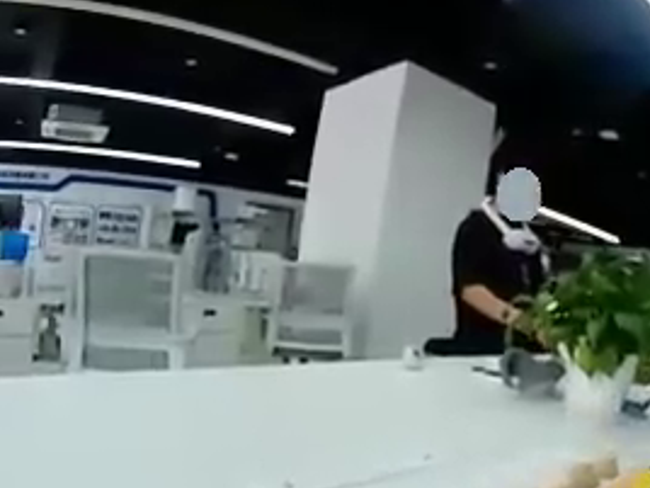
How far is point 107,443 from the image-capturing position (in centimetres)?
57.3

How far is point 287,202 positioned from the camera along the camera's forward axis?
7080 millimetres

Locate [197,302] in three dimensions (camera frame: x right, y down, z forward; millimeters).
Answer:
(-751, 302, 2936)

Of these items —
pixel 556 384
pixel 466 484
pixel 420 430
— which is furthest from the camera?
pixel 556 384

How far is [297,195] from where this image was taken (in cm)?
691.8

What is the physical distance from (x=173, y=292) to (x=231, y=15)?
98.57 inches

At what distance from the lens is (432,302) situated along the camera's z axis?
3.67 m

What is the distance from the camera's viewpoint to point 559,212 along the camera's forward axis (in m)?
5.07

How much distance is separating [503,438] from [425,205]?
10.128ft

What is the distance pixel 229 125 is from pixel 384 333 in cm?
353.8

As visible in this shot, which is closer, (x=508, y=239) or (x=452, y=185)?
(x=508, y=239)

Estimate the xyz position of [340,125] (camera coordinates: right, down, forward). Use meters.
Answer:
(0.088, -0.972, 4.158)

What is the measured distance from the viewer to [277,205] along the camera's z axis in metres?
7.02

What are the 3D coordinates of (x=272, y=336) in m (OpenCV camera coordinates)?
(-0.310, 0.518, 2.959)

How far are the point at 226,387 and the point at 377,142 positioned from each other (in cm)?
300.8

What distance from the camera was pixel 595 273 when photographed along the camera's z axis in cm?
91.2

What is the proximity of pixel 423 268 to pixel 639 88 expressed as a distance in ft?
7.15

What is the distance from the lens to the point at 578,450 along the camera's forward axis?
634mm

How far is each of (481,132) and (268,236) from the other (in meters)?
3.56

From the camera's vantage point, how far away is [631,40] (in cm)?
280.0

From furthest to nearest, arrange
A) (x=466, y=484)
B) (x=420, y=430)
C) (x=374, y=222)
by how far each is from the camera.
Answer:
1. (x=374, y=222)
2. (x=420, y=430)
3. (x=466, y=484)

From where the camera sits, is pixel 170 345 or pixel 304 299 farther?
pixel 304 299

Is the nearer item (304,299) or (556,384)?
(556,384)
